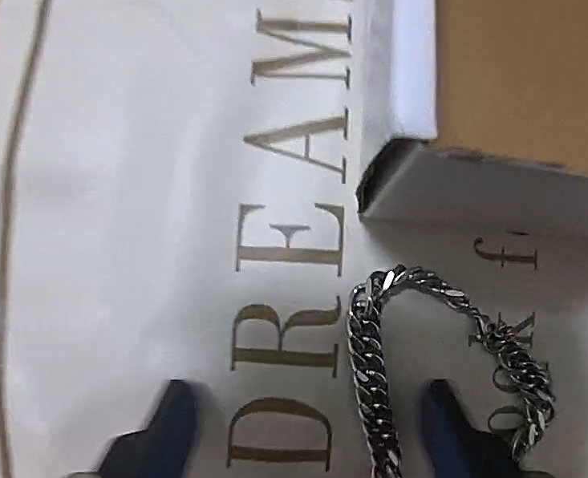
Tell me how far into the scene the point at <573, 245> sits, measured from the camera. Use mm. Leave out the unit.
127

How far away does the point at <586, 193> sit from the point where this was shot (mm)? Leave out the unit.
68

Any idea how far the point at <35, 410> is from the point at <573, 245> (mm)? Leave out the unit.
166

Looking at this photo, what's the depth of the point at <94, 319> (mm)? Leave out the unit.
129

